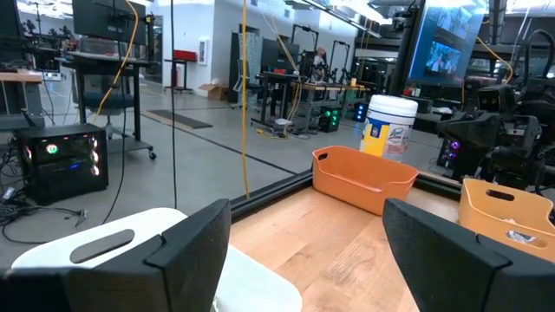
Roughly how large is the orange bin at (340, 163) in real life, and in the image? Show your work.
Real size: about 18.7 cm
Opposite edges: (313, 166), (407, 194)
Apparent size = sqrt((407 - 313)^2 + (194 - 166)^2) = 98 px
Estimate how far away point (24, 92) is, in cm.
175.9
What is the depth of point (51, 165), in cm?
183.4
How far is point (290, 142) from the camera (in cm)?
403.2
